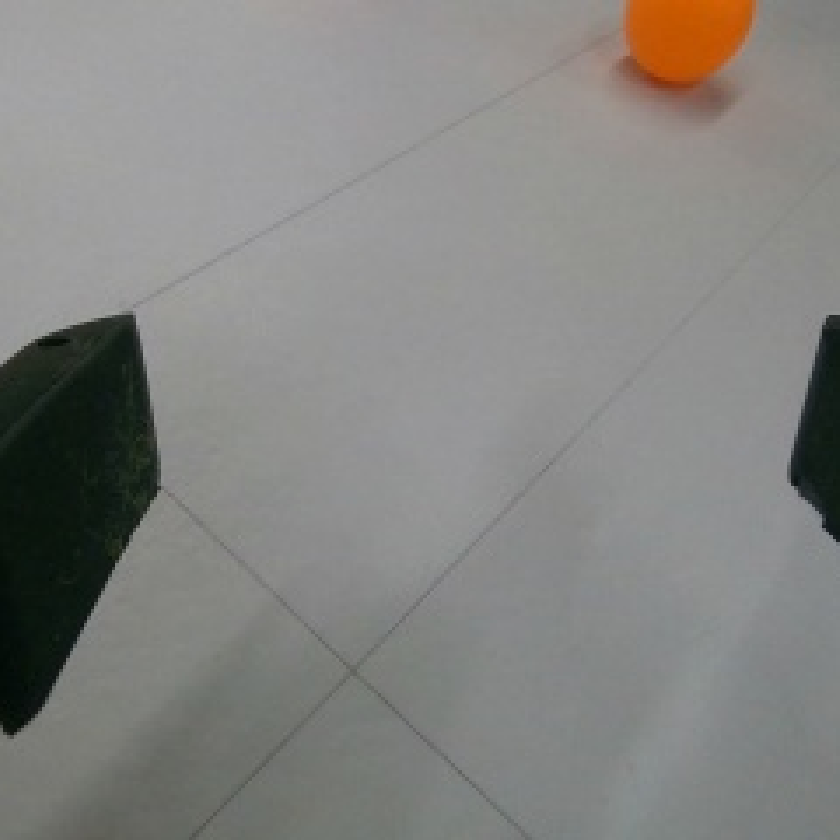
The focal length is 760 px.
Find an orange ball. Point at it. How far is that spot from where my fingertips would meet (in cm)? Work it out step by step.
Where the fingertips would meet: at (460, 387), depth ≈ 10.8 cm
Orange ball: at (687, 33), depth ≈ 23.2 cm
Forward = object depth - fingertip depth = 23.2 - 10.8 = 12.4 cm
Right of the fingertips ≈ 7.6 cm
Down from the fingertips ≈ -11.5 cm
Distance = sqrt(forward^2 + right^2 + down^2) = sqrt(12.4^2 + 7.6^2 + (-11.5)^2) = 18.5 cm
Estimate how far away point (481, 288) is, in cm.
18.5
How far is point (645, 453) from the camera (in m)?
0.161
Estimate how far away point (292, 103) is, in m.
0.222
